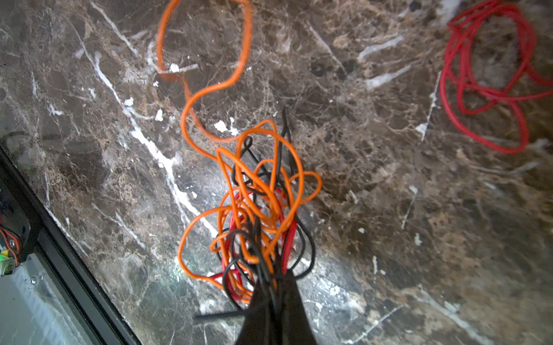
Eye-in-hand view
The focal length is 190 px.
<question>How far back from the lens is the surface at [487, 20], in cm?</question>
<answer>Close to 9.4 centimetres.</answer>
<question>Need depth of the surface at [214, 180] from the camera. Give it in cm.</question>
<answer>15.2 centimetres or so.</answer>
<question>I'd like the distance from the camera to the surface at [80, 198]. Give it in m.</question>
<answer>0.212 metres, roughly.</answer>
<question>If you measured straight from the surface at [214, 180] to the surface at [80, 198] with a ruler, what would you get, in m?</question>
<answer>Approximately 0.179 metres.</answer>
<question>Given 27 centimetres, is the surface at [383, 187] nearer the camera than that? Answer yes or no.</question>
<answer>Yes</answer>
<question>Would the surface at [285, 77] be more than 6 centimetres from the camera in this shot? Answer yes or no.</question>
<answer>Yes</answer>
